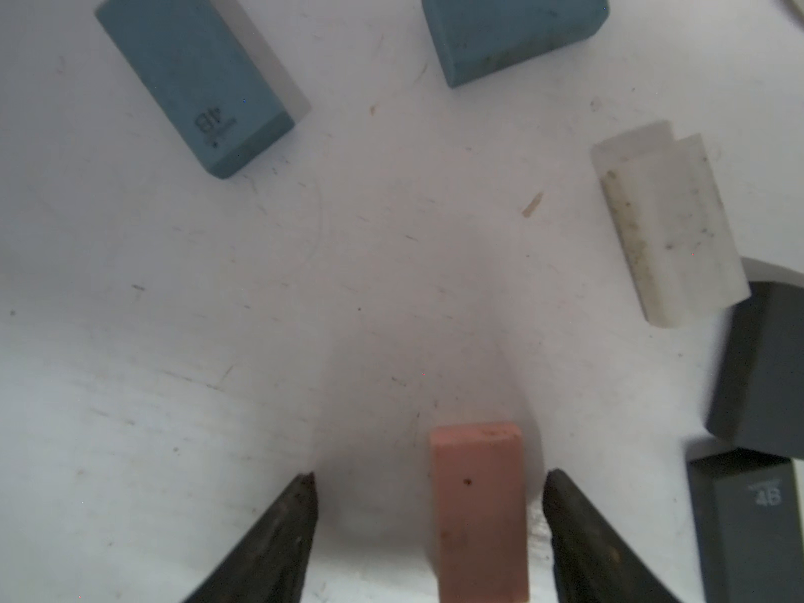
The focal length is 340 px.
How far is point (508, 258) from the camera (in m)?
0.10
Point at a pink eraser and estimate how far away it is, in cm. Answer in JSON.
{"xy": [477, 453], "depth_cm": 9.0}
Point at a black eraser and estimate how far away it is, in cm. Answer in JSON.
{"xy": [775, 373], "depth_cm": 9.3}
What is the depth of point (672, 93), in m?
0.10
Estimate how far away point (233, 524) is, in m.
0.10
